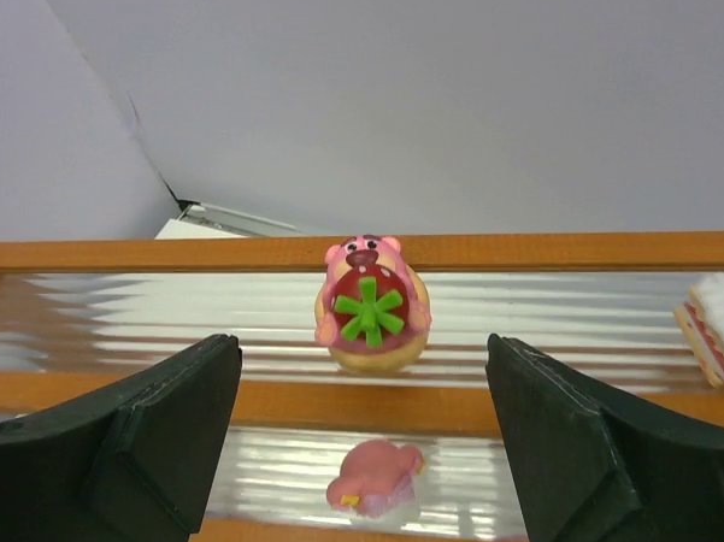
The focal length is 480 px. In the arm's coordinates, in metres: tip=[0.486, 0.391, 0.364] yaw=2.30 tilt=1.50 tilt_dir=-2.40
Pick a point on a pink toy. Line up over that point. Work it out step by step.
Pink toy: at (372, 483)
Spot straight below the gripper: (376, 394)
Gap right in the image: about -0.011 m
Gap up in the image: about -0.018 m
Image right, in the arm's axes = (cos(yaw), sin(yaw)) = (cos(2.30), sin(2.30)) = (-0.666, 0.746)
Image up, in the arm's axes = (-sin(yaw), cos(yaw)) = (-0.746, -0.666)
Move = gap right * image right + gap up * image up = -0.011 * (-0.666, 0.746) + (-0.018) * (-0.746, -0.666) = (0.021, 0.004) m
Goal = tip + move = (0.486, 0.391) + (0.021, 0.004) = (0.507, 0.395) m
Length of the move = sqrt(0.021^2 + 0.004^2) = 0.021 m
Already lined up (within 0.02 m)? 0.021 >= 0.02, so no
